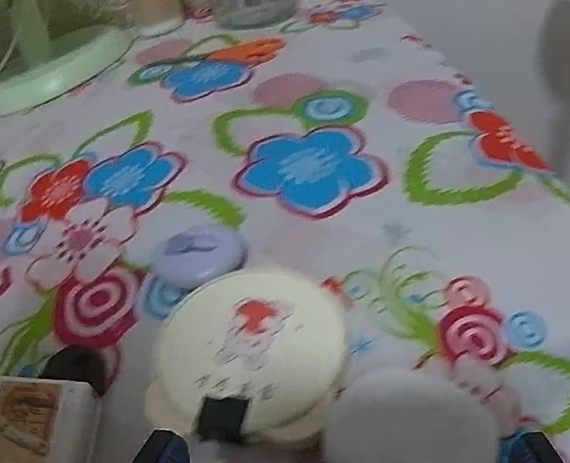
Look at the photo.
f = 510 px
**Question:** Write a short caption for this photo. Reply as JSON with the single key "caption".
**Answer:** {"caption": "Small round items resting on a bright floral cloth"}

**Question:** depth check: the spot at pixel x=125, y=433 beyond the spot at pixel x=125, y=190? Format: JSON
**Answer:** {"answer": false}

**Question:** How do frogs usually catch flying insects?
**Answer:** Frogs usually catch flying insects by flicking out their sticky tongues.

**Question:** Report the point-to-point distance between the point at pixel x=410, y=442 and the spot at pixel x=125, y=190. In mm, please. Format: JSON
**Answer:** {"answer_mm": 226}

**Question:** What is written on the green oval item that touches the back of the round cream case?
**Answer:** The oval item behind the cream case is pale purple, not green, and the dark mark on it isn't readable.

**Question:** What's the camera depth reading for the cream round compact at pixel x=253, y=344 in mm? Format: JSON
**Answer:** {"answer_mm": 183}

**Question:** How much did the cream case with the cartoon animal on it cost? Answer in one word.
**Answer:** Unknown

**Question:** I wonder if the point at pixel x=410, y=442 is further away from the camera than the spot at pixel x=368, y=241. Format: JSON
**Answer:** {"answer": false}

